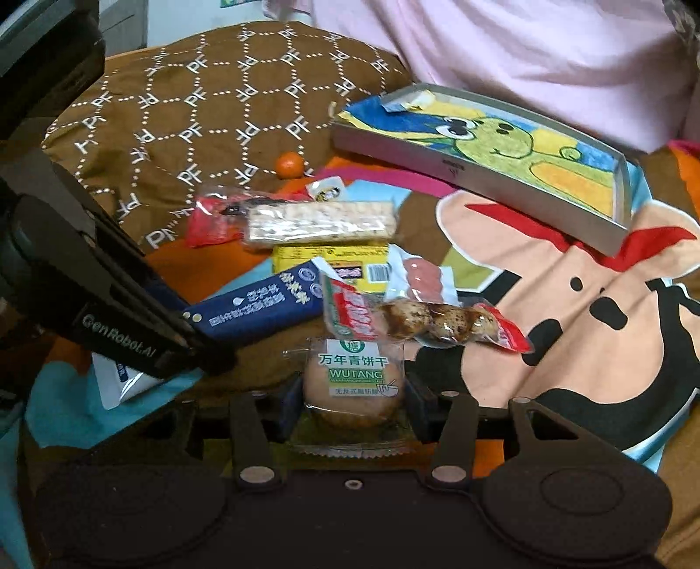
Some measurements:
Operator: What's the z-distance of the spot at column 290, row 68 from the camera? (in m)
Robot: 0.400 meters
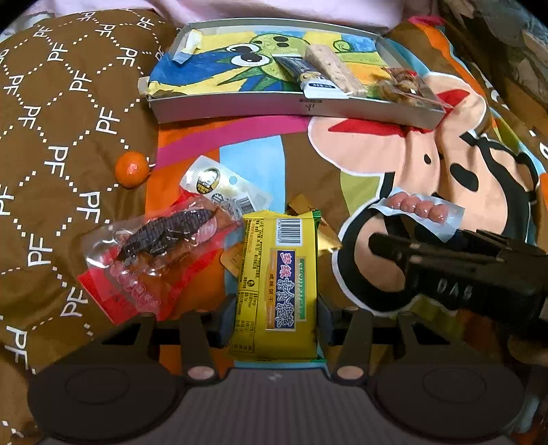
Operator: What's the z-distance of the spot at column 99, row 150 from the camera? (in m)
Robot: 0.208 meters
